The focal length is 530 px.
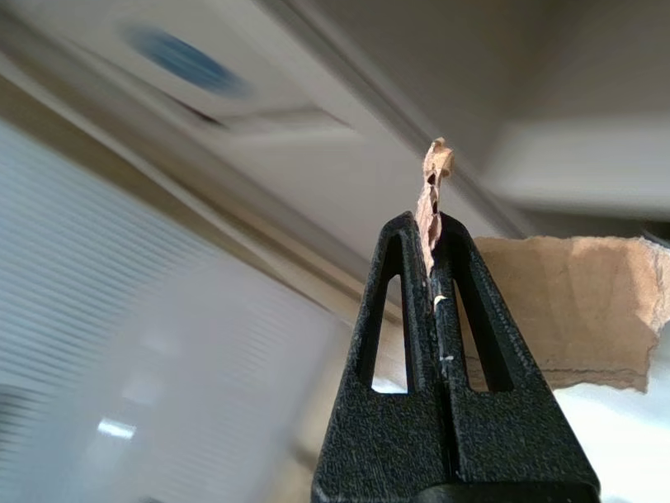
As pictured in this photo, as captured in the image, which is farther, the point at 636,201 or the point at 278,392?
the point at 278,392

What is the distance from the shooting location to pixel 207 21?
14.64 inches

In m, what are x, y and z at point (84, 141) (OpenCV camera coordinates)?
(-0.330, -0.146, 0.728)

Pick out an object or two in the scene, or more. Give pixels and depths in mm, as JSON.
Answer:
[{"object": "torn brown cardboard scrap", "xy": [574, 306], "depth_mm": 136}]

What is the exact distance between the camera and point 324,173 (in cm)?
56.1

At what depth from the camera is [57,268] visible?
29.68 inches

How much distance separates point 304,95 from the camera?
0.429m

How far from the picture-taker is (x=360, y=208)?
2.032 feet

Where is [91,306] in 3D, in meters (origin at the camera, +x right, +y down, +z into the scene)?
(-0.346, 0.078, 0.785)

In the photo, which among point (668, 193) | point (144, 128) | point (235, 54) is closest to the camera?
point (668, 193)

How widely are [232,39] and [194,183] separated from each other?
0.393 metres

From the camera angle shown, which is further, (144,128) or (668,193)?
(144,128)

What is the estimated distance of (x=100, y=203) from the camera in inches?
30.33

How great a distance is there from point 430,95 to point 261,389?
0.701 m

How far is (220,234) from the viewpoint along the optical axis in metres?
0.859

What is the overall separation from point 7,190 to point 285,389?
0.543m

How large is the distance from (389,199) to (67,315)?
19.95 inches

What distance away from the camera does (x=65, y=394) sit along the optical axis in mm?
783
